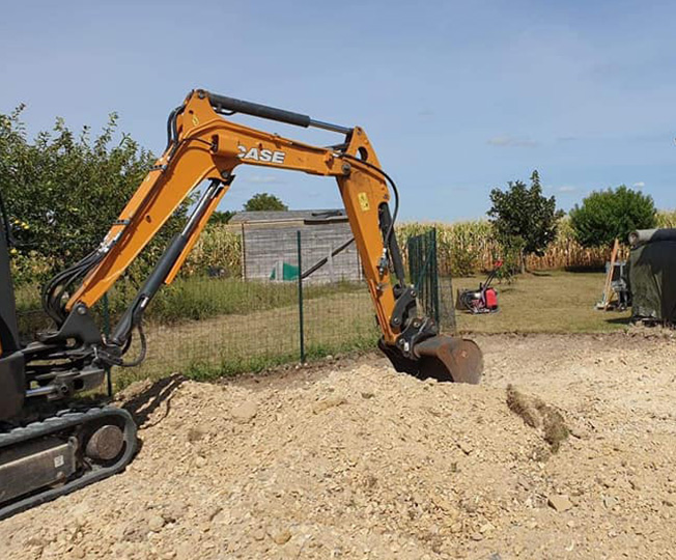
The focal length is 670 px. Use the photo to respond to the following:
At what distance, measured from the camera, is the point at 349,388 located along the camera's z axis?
6.62 metres

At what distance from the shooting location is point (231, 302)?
14.0 meters

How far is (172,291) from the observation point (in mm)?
12812

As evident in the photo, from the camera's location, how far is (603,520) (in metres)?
4.66

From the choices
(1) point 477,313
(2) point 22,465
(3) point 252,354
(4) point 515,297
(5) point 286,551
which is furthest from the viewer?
(4) point 515,297

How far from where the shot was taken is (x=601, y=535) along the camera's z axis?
4.46 meters

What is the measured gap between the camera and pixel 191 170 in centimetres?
582

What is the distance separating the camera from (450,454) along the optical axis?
216 inches

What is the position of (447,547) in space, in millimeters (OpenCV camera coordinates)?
(721, 1761, 4434)

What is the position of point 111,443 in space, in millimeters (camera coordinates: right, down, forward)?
(-1857, 1339, 5512)

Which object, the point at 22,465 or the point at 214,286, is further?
the point at 214,286

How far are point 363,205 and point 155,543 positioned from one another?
4023 mm

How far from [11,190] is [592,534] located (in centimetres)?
1003

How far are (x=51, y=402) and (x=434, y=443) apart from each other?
3.19 metres

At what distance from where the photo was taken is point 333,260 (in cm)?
2309

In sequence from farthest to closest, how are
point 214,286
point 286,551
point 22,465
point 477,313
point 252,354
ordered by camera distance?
point 477,313 → point 214,286 → point 252,354 → point 22,465 → point 286,551

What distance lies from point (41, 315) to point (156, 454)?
9.29 ft

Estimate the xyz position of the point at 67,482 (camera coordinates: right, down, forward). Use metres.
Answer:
(-2.12, 1.59, 5.27)

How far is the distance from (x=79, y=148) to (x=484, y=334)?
27.8 ft

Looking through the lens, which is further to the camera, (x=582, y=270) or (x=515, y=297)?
(x=582, y=270)

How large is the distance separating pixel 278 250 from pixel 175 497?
18.2m

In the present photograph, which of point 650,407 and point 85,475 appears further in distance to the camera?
point 650,407

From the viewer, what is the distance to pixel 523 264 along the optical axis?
3120 centimetres
